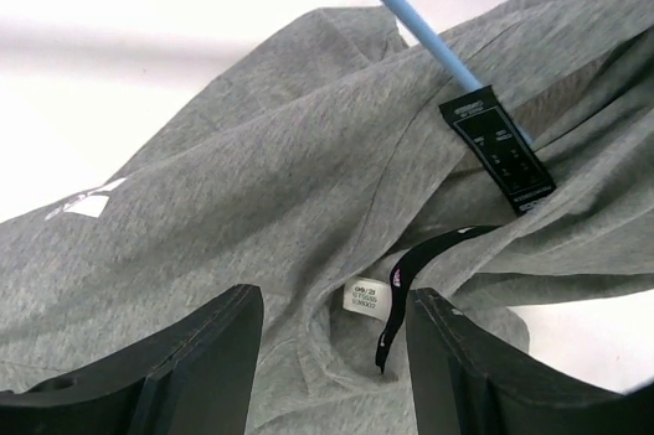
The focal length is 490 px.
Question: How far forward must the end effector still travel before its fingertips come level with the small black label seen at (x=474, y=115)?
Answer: 0.032 m

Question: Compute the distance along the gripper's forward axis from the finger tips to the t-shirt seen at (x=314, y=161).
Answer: 0.044 m

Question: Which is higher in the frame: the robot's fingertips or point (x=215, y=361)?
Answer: the robot's fingertips

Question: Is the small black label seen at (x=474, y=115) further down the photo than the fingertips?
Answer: no

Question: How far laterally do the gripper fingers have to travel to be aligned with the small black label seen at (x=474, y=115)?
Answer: 0.040 m to the right

